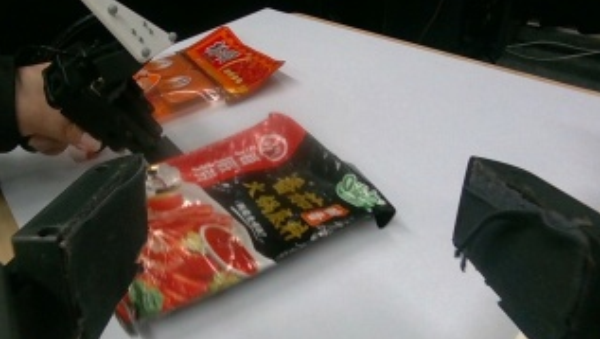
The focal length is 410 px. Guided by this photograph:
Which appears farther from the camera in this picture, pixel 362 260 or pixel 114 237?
pixel 362 260

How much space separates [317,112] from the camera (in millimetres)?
446

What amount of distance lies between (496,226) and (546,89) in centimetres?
43.4

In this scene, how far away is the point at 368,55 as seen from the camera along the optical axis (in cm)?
54.5

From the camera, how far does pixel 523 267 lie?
8.0 centimetres

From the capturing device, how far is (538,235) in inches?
3.00

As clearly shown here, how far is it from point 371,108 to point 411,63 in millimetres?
119

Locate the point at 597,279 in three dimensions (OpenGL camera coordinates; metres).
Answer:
(0.045, -0.017, -0.068)

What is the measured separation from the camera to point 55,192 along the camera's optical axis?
0.364 metres

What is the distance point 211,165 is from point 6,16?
96.7cm

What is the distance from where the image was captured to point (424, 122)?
418 mm

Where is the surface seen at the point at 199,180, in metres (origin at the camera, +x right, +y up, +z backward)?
(-0.079, -0.009, -0.319)

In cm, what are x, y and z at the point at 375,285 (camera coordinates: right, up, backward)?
(4.9, -7.5, -27.6)

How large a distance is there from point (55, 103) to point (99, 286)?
271 millimetres

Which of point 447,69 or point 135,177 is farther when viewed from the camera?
point 447,69

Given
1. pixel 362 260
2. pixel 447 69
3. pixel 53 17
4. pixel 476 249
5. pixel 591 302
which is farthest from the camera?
pixel 53 17

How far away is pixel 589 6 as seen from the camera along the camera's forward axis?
189.0 centimetres

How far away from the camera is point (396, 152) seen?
383 millimetres

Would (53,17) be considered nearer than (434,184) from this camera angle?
No

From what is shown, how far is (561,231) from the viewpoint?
0.072m

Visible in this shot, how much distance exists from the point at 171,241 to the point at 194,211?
3.0 centimetres

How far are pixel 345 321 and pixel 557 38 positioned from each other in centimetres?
215.2

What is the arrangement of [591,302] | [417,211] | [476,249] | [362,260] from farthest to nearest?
[417,211] → [362,260] → [476,249] → [591,302]
